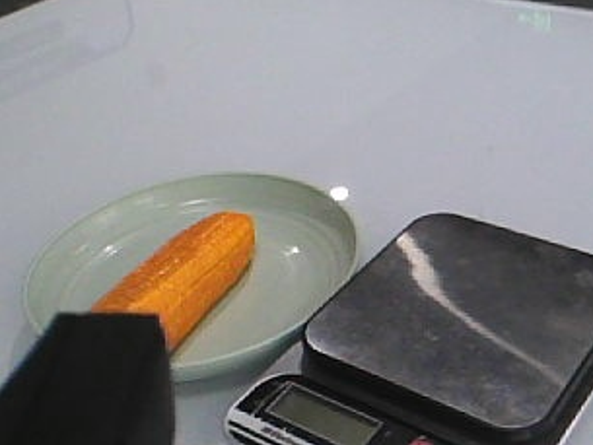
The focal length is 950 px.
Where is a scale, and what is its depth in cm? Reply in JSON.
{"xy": [430, 393], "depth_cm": 44.1}
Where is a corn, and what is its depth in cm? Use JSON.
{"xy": [179, 282], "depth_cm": 52.9}
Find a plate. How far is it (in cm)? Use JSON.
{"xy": [304, 232], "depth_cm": 61.7}
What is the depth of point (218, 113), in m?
0.810
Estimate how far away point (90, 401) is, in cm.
9.7
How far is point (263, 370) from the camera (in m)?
0.515
